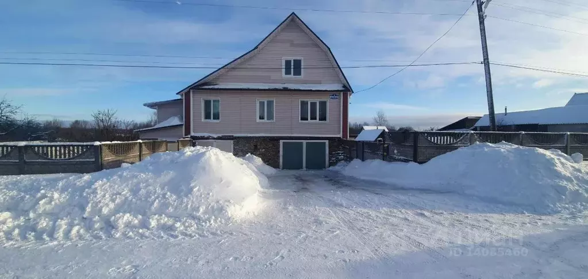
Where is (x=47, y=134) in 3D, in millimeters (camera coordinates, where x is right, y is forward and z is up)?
(-33023, 43875, 617)

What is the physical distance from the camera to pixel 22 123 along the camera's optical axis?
3878 centimetres

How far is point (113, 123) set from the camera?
41812 mm

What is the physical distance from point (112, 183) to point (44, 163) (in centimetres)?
677

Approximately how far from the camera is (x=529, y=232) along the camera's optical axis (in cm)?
649

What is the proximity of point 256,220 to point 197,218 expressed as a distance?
4.23 feet

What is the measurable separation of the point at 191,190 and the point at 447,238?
18.8 feet

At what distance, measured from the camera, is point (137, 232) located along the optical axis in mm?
6410

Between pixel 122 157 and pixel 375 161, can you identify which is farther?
pixel 375 161

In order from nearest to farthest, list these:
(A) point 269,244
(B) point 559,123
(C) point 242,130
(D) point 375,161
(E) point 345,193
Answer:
1. (A) point 269,244
2. (E) point 345,193
3. (D) point 375,161
4. (C) point 242,130
5. (B) point 559,123

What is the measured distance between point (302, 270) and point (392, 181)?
9238 millimetres

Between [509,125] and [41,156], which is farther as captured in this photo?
[509,125]

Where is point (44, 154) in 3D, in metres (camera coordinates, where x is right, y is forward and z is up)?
(-9.49, 12.44, -0.57)

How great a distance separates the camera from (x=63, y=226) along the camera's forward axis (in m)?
6.48

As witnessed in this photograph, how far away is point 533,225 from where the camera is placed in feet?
23.1

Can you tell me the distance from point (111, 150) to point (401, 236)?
11.5 metres

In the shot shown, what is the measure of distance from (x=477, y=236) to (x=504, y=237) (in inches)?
19.2

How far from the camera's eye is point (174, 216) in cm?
711

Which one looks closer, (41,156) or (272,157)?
(41,156)

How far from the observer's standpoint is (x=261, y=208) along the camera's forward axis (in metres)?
8.48

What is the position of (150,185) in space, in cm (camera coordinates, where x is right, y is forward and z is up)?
(-353, 804, -113)

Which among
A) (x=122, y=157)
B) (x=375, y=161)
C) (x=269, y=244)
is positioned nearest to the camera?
(x=269, y=244)

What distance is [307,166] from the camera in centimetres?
2219
